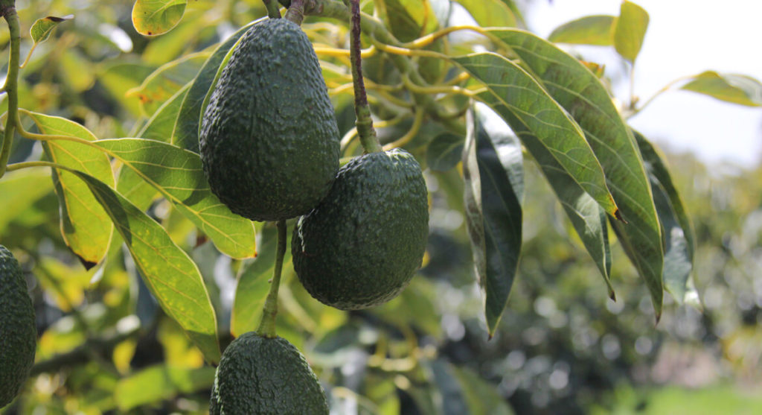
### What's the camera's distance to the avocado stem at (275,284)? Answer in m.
0.508 m

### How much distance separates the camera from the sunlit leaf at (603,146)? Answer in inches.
22.3 in

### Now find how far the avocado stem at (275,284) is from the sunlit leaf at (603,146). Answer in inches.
8.2 in

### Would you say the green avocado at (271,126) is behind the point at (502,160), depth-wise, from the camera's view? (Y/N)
N

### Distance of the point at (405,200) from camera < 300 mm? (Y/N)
N

